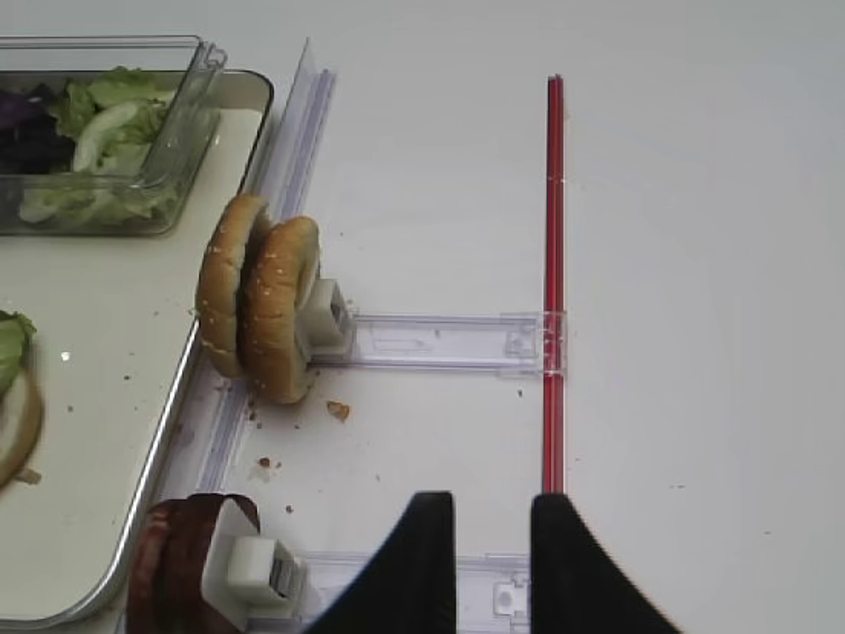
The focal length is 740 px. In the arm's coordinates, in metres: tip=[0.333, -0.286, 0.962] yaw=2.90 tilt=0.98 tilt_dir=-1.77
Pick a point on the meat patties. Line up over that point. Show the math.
Meat patties: at (170, 570)
Where the gripper would land: below the picture
Error right in the picture ≈ -0.129 m
Error up in the picture ≈ 0.048 m
Picture right, in the arm's axes = (cos(yaw), sin(yaw)) = (cos(2.90), sin(2.90)) = (-0.971, 0.239)
Picture up, in the arm's axes = (-sin(yaw), cos(yaw)) = (-0.239, -0.971)
Move = error right × picture right + error up × picture up = -0.129 × (-0.971, 0.239) + 0.048 × (-0.239, -0.971) = (0.114, -0.077) m
Goal = tip + move = (0.333, -0.286) + (0.114, -0.077) = (0.447, -0.363) m
Distance to move = √(0.114² + (-0.077)²) = 0.138 m
Lined up already (within 0.02 m)? 0.138 ≥ 0.02, so no
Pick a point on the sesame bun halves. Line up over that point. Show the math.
Sesame bun halves: at (261, 308)
Where the gripper would land: below the picture
Error right in the picture ≈ -0.110 m
Error up in the picture ≈ 0.158 m
Picture right, in the arm's axes = (cos(yaw), sin(yaw)) = (cos(2.90), sin(2.90)) = (-0.971, 0.239)
Picture up, in the arm's axes = (-sin(yaw), cos(yaw)) = (-0.239, -0.971)
Move = error right × picture right + error up × picture up = -0.110 × (-0.971, 0.239) + 0.158 × (-0.239, -0.971) = (0.069, -0.180) m
Goal = tip + move = (0.333, -0.286) + (0.069, -0.180) = (0.402, -0.466) m
Distance to move = √(0.069² + (-0.180)²) = 0.193 m
Lined up already (within 0.02 m)? 0.193 ≥ 0.02, so no
